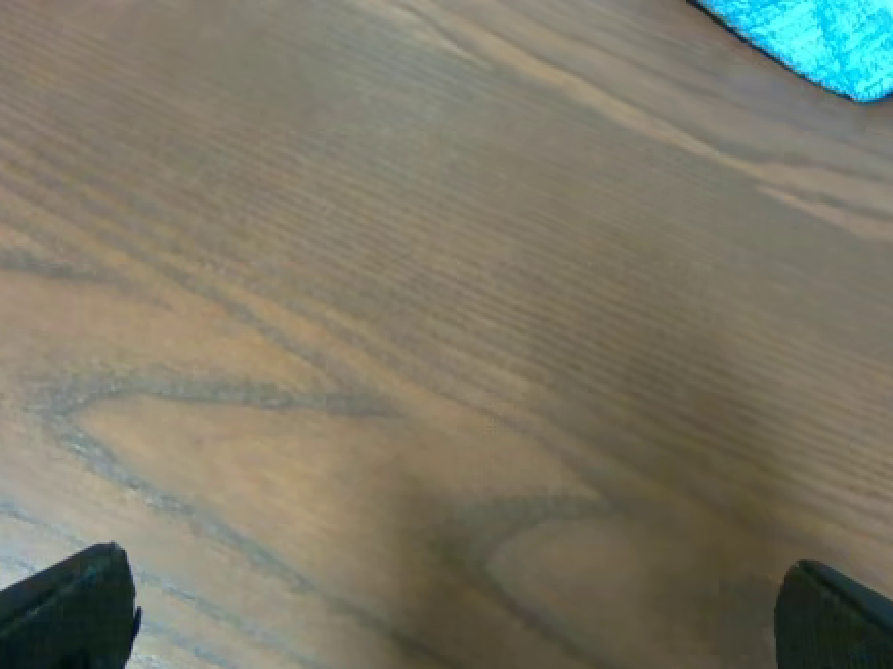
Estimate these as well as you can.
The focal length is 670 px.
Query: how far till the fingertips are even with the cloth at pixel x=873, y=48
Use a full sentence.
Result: Measured along the approach axis, the fingertips are short of the cloth by 31.3cm.
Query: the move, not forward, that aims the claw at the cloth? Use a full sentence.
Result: To aim the arm at the cloth, jog it 21.9cm right and 8.0cm up.
